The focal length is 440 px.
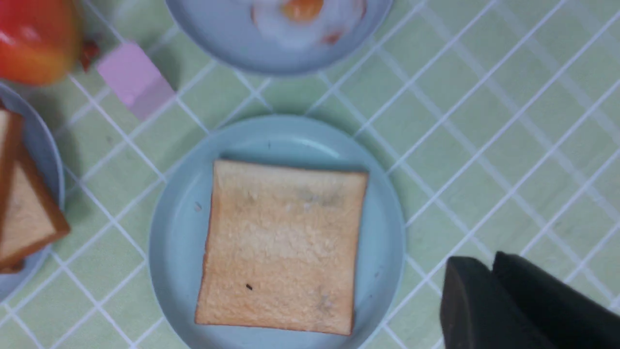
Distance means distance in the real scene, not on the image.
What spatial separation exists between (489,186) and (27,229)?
33.9 cm

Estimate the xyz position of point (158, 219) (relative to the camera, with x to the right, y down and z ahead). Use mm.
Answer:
(-114, 29, 324)

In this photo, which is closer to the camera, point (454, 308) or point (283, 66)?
point (454, 308)

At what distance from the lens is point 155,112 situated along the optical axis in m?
0.350

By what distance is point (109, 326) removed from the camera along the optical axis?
325 millimetres

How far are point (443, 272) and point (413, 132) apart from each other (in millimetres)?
113

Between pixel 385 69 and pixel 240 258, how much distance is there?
0.191 m

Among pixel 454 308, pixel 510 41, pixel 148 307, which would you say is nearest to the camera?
pixel 454 308

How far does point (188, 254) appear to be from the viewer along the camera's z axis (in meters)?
0.333

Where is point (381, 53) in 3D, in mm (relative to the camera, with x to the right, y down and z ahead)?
(57, -105, 363)

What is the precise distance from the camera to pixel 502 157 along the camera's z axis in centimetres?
35.3

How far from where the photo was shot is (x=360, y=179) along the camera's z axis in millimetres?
327

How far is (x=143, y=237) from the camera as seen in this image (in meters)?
0.336

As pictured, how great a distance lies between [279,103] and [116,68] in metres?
0.122

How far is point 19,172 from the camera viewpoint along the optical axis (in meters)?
0.302

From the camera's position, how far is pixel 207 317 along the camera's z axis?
0.310m

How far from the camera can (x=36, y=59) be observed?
296mm

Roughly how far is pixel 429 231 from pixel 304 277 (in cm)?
10.5

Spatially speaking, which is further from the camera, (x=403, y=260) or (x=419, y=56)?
(x=419, y=56)

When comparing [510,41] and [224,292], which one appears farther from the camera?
[510,41]

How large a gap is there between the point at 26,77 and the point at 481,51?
34.7 cm

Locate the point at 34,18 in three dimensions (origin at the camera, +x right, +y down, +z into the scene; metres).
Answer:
(-0.181, -0.105, 0.285)

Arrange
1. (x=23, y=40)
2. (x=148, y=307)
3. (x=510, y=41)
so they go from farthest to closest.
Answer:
(x=510, y=41) → (x=148, y=307) → (x=23, y=40)
